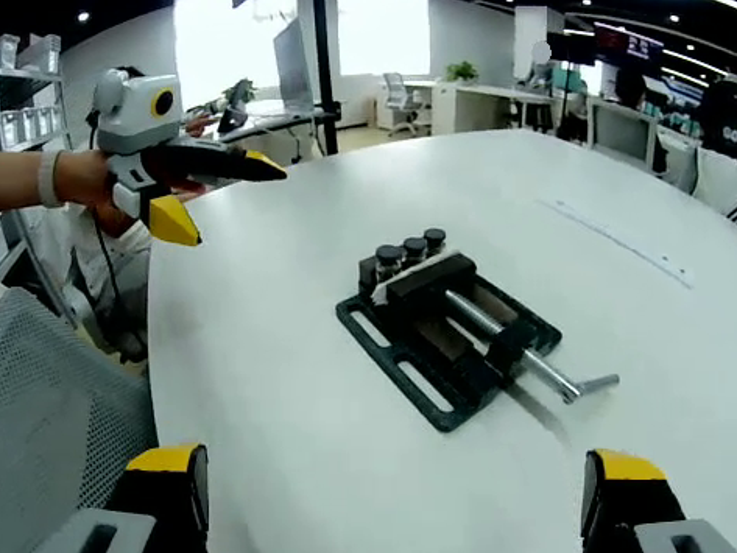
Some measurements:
the point at (457, 22) → the vise seen at (454, 329) length ... 5.384 m
the point at (502, 544) camera range ... 0.124 m
range the point at (435, 170) to the point at (502, 544) ... 0.592 m
